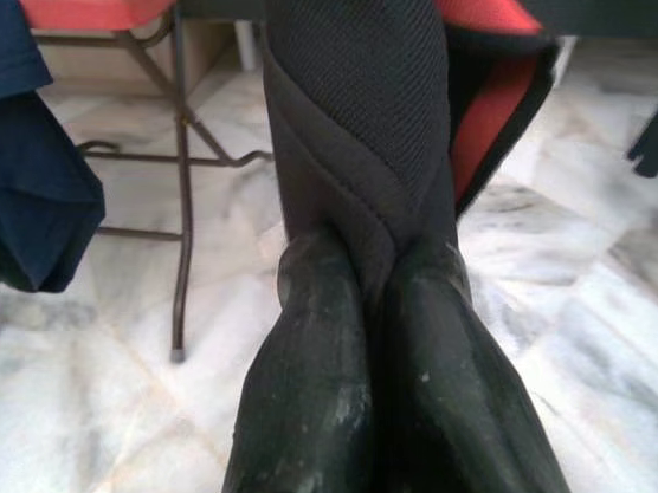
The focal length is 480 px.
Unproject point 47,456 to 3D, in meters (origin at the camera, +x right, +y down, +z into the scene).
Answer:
(-0.450, 0.338, 0.760)

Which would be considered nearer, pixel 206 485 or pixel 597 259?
pixel 206 485

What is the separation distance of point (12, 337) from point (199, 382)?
389 millimetres

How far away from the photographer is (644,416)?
2.523 ft

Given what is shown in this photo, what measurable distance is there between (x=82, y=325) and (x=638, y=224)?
1.180m

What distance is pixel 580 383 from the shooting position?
2.661ft

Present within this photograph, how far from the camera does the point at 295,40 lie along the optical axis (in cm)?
8.5

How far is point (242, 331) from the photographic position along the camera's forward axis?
0.895 metres

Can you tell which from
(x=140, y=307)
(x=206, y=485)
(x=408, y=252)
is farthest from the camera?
(x=140, y=307)

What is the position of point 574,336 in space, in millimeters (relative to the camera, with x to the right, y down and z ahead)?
(450, 165, 867)

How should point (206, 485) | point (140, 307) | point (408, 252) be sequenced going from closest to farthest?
point (408, 252) → point (206, 485) → point (140, 307)

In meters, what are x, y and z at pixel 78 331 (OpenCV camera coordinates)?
(-0.479, 0.163, 0.905)

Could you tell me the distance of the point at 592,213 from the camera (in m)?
1.066

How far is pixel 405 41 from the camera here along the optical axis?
0.079 metres

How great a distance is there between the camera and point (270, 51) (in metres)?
0.090

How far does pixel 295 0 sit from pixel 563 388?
87.6 centimetres

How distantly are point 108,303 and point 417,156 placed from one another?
3.232 feet

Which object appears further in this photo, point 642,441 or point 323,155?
point 642,441

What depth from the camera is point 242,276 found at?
982 millimetres

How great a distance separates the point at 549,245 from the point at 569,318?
0.599 ft

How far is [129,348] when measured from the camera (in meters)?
0.878

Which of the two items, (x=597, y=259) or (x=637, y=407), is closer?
(x=637, y=407)

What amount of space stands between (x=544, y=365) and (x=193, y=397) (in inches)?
24.19
